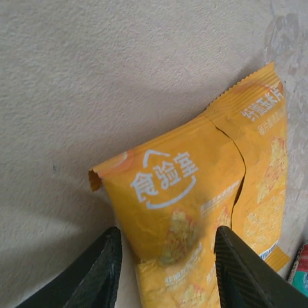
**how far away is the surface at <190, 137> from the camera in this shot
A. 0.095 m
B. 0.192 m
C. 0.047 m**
A

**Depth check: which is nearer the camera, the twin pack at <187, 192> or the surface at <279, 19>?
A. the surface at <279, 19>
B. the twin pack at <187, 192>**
B

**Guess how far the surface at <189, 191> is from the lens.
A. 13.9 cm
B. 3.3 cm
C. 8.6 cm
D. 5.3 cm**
C

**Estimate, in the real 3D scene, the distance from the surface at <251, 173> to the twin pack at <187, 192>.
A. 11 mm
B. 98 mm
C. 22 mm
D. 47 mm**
D

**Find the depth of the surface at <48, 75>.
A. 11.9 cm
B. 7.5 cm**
B

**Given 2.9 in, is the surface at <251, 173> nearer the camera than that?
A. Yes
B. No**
B

